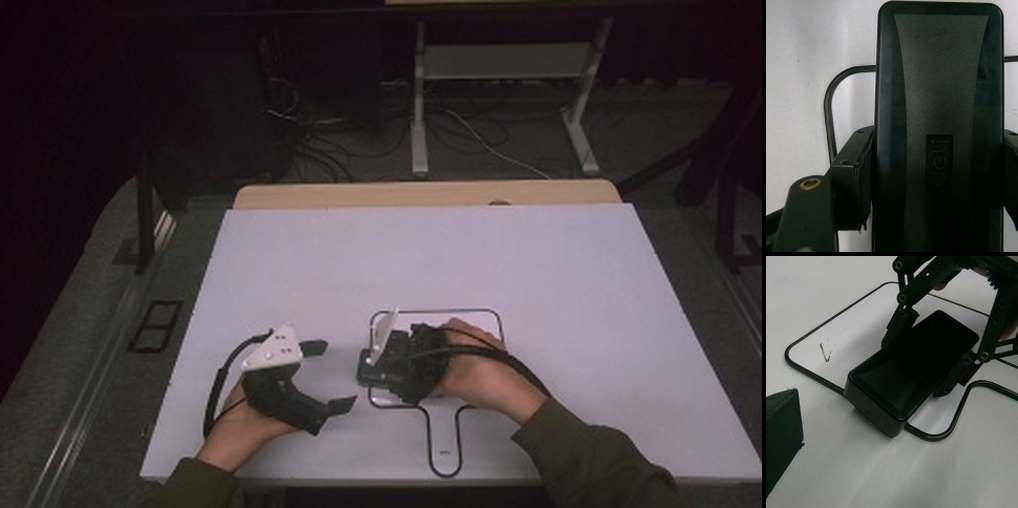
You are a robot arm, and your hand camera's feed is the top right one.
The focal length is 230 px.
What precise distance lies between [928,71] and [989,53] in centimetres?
2.2

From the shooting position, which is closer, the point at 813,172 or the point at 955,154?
the point at 955,154

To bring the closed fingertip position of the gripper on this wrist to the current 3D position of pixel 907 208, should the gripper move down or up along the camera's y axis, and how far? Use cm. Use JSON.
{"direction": "down", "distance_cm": 2.1}

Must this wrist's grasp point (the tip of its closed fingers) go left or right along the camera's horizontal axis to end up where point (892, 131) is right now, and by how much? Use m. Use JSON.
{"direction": "left", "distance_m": 0.018}

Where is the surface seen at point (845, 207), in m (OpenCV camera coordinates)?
(-0.013, 0.023, 0.065)

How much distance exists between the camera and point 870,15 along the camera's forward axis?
4.68 inches

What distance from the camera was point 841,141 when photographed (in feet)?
0.368

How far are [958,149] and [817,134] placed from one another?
70mm

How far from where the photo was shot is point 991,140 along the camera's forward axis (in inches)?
2.95

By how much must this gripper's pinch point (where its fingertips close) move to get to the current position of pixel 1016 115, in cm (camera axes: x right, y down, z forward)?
(5.1, -1.3, 1.0)

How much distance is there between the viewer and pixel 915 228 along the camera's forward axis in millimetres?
74

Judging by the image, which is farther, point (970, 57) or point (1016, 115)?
point (1016, 115)

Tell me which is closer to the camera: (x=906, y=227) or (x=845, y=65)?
(x=906, y=227)

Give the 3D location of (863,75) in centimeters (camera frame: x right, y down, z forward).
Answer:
(-1.3, -2.5, 11.5)

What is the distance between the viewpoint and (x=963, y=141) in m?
0.075

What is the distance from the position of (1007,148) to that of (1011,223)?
6.7 cm

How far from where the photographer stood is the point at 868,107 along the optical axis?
114mm

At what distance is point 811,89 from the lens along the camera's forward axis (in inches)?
4.50

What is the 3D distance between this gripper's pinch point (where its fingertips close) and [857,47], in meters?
0.058

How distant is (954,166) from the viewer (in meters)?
0.074

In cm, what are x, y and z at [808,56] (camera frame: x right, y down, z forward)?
(-4.0, -3.4, 11.5)

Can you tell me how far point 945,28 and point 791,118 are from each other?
8.1 centimetres

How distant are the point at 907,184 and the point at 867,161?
0.050 ft

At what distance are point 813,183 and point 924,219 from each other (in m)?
0.037

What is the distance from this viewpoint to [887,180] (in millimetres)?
76
